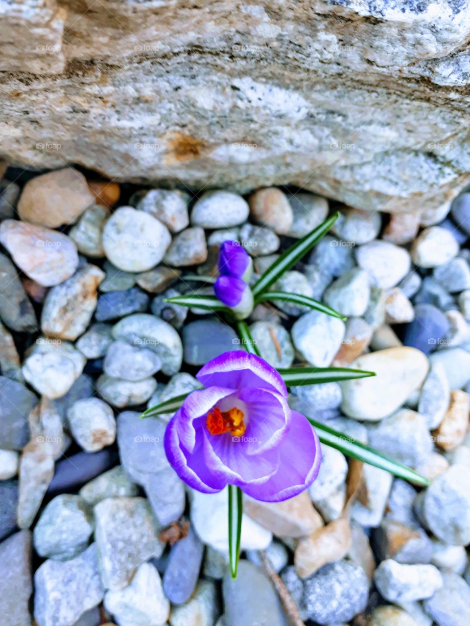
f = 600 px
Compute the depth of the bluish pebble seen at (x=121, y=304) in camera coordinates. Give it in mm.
It's roughly 241 mm from the lens.
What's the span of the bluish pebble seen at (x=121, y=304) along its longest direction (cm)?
I'd put the bluish pebble seen at (x=121, y=304) at 2.2 cm.
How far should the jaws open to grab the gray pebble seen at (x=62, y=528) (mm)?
The gray pebble seen at (x=62, y=528): about 24 mm.
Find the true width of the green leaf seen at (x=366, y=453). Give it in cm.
Approximately 0.6 cm.
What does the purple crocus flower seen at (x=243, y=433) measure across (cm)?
I'd say 4.6 cm.
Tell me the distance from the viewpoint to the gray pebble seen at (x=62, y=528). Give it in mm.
About 212 mm.
